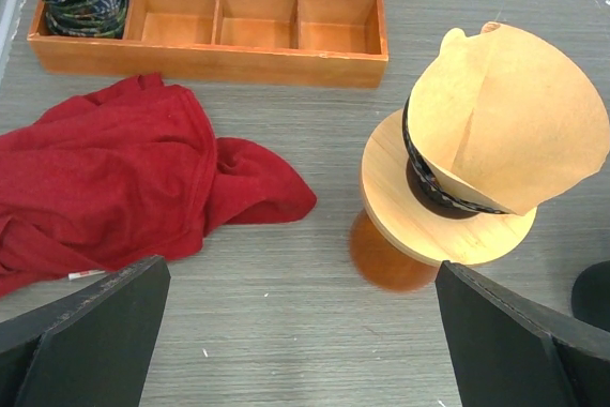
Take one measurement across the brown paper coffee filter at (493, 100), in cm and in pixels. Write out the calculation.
True span: about 9.8 cm
Edges: (449, 31), (555, 195)
Apparent span = sqrt((555 - 449)^2 + (195 - 31)^2) = 195 px
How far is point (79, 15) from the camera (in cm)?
43.2
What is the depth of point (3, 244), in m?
0.331
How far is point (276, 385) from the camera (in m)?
0.378
